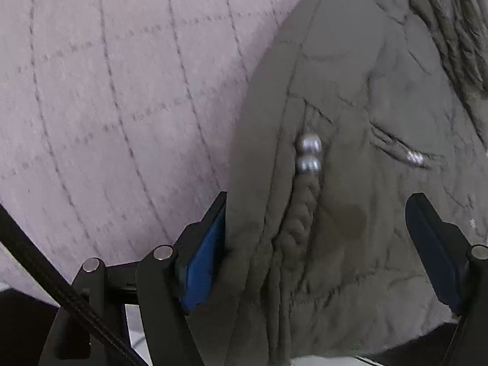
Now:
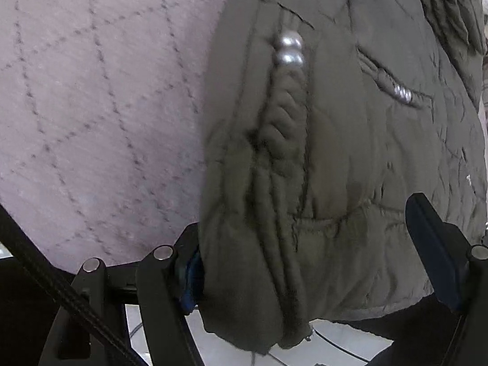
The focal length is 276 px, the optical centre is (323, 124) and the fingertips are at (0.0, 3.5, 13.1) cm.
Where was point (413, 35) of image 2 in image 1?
[429, 92]
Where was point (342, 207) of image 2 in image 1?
[336, 281]
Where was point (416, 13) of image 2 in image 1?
[433, 68]
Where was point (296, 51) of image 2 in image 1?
[314, 156]
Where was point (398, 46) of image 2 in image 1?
[414, 111]
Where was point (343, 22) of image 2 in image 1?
[360, 102]
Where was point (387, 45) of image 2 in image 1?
[402, 112]
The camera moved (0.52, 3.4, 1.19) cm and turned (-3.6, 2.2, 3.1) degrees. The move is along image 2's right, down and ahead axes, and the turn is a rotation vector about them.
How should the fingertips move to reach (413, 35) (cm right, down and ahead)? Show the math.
Same point in image 1: (429, 92)
Lens distortion: too large to triangulate
Depth by eye: about 24.5 cm
Right of the camera: about 8.6 cm
Down from the camera: about -8.6 cm
Offset = (right, down, depth) - fingertips = (8.6, -8.6, 24.5) - (0.0, 3.5, 13.1) = (8.6, -12.1, 11.4) cm
Is that point where the fingertips would close? no
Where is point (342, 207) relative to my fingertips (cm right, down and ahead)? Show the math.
Same point in image 1: (336, 281)
Lens distortion: too large to triangulate
Depth by eye: about 11.5 cm
Right of the camera = (x - centre x) * depth / focal length = (342 - 323) * 11.5 / 276 = 0.8 cm
Down from the camera = (y - centre y) * depth / focal length = (207 - 124) * 11.5 / 276 = 3.5 cm
Offset = (right, down, depth) - fingertips = (0.8, 3.5, 11.5) - (0.0, 3.5, 13.1) = (0.8, 0.0, -1.6) cm
Is that point where the fingertips would close? yes
